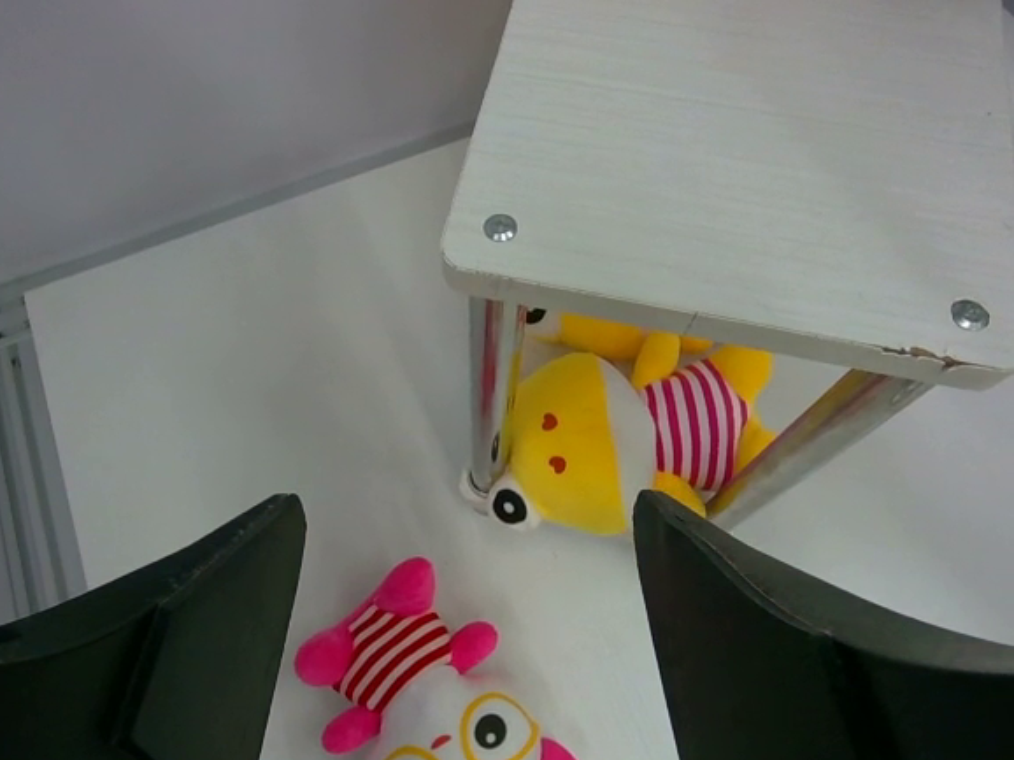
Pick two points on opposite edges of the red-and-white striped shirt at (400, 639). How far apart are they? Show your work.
Physical span ≈ 8.1 cm
Edge pixels: (336, 686), (436, 614)
Apparent span = √((436 − 336)² + (686 − 614)²) = 123 px
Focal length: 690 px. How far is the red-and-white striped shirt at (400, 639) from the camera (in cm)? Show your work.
Depth = focal length × physical span ÷ apparent span = 690 × 8.1 ÷ 123 = 45.4 cm
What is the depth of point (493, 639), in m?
0.464
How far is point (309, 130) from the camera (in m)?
0.656
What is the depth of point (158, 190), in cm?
64.6
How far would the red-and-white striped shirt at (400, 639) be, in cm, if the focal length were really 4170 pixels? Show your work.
Depth = focal length × physical span ÷ apparent span = 4170 × 8.1 ÷ 123 = 274.6 cm
